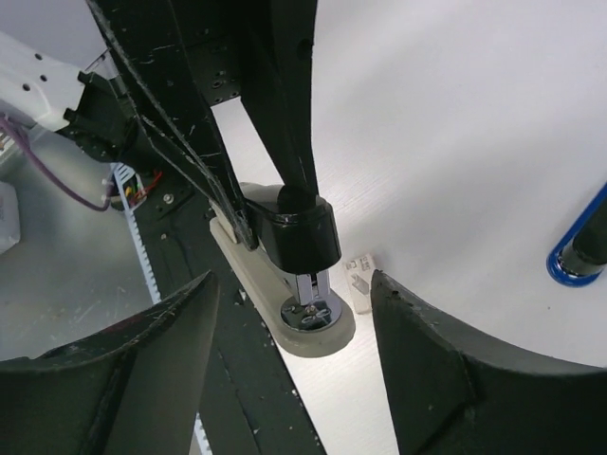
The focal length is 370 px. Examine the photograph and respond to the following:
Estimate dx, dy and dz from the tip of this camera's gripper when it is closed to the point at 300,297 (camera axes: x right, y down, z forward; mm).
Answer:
(2, 8, 10)

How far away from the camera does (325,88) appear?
0.462 metres

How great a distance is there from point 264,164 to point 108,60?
447 millimetres

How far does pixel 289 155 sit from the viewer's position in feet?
0.559

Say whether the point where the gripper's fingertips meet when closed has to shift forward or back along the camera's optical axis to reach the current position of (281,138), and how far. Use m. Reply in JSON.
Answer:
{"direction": "forward", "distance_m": 0.022}

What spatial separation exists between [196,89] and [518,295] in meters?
0.309

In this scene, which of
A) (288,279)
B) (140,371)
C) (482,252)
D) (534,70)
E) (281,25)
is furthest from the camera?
(534,70)

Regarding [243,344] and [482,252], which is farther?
[243,344]

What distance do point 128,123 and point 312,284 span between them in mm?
396

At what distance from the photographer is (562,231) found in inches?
12.42

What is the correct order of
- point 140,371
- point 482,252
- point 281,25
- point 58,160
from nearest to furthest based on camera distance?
point 140,371 < point 281,25 < point 482,252 < point 58,160

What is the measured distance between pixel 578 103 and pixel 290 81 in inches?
12.77

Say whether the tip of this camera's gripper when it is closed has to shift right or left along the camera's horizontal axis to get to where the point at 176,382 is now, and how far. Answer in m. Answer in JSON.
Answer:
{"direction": "left", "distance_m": 0.030}

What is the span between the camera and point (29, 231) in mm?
633

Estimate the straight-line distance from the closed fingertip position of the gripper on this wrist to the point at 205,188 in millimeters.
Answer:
67

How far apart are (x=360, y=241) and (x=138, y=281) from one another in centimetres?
30.9

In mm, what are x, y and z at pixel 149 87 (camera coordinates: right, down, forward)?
(-51, -48, 123)

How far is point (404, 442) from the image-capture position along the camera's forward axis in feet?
0.339

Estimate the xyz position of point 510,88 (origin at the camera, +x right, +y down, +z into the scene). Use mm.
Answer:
(206, -142, 366)

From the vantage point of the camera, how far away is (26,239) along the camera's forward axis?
63.1 centimetres

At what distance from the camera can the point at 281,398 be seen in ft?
1.238

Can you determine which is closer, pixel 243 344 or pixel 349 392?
pixel 349 392

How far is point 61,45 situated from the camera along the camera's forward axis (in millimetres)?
656

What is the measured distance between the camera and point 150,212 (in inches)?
20.59

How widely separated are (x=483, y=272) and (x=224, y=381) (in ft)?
0.950

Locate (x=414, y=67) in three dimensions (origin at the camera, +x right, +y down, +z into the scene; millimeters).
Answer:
(126, -184, 417)

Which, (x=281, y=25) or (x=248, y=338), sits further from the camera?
(x=248, y=338)
